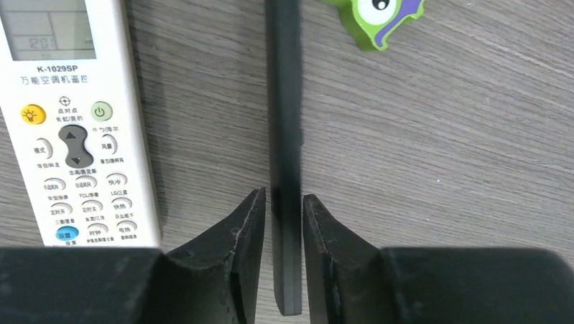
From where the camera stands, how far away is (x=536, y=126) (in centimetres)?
18.6

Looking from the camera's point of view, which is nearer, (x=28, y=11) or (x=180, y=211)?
(x=28, y=11)

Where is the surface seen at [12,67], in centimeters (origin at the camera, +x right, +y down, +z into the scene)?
(-10.3, -3.5, 11.7)

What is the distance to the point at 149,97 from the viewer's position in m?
0.148

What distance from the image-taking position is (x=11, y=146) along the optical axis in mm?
144

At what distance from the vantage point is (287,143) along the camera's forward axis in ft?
0.442

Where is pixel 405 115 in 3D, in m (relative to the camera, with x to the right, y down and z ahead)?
(0.065, -0.026, 0.170)

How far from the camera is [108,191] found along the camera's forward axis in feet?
0.445

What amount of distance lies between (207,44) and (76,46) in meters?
0.052

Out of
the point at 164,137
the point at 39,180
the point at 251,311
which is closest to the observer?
the point at 251,311

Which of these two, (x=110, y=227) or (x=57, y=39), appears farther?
(x=110, y=227)

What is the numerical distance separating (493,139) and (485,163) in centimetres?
1.5

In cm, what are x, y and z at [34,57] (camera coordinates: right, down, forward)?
(-9.5, -3.9, 11.7)

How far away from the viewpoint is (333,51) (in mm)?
155

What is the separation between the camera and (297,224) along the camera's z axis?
0.142 metres

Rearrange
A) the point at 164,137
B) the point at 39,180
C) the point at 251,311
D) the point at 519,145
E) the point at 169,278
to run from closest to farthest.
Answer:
the point at 169,278 → the point at 251,311 → the point at 39,180 → the point at 164,137 → the point at 519,145

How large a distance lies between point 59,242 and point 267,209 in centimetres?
9.9

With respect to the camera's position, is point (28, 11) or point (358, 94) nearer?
point (28, 11)

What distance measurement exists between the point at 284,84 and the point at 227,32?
0.041 metres

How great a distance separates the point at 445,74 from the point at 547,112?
2.94 inches

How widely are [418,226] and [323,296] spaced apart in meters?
0.143

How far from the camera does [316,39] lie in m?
0.152

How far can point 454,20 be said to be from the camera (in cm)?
15.9
